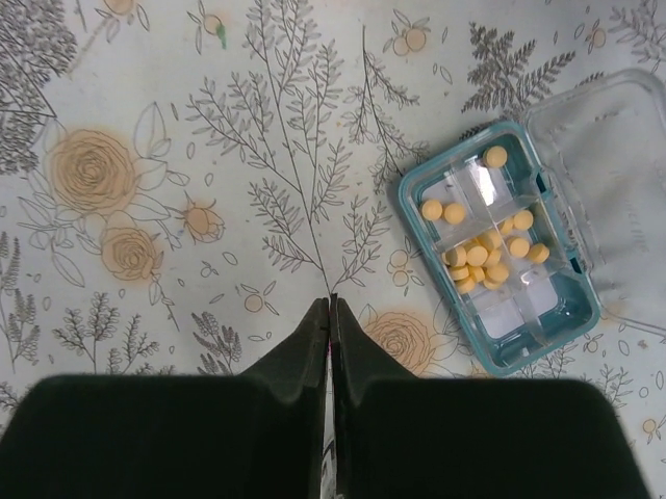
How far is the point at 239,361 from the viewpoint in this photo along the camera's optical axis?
0.212 m

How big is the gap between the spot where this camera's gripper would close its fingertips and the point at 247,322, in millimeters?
75

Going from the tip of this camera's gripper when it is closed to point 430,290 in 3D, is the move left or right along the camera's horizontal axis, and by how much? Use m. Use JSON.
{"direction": "right", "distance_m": 0.052}

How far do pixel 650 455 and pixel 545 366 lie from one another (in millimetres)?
92

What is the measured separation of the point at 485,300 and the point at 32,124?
9.18 inches

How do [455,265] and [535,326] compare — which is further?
[535,326]

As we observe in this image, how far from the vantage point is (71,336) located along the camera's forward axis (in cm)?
20.3

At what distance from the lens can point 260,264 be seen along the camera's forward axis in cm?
20.4

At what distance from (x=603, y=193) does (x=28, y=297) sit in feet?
0.967

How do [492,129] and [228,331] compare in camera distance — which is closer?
[492,129]

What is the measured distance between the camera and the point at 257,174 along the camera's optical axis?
19.6cm

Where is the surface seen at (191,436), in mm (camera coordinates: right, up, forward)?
(-11, -14, 31)

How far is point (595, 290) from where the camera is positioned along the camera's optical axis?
21.9 cm

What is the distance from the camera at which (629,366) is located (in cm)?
22.9

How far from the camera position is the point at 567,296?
0.688 feet

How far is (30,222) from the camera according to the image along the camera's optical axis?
0.192 meters

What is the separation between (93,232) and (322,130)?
0.120 metres

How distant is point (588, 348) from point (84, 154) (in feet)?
0.914

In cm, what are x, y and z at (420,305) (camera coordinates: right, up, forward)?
(4.6, -2.7, 21.4)

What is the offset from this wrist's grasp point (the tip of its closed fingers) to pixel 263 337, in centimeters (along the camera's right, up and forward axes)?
(-3.4, -2.4, 6.1)

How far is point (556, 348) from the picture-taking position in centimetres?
20.5

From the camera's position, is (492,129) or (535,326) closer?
(492,129)

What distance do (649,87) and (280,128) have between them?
0.185m

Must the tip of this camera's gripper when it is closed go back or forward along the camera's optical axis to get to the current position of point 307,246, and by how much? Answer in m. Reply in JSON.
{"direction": "forward", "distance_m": 0.055}

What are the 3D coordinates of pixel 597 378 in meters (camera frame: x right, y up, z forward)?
(0.150, -0.071, 0.229)
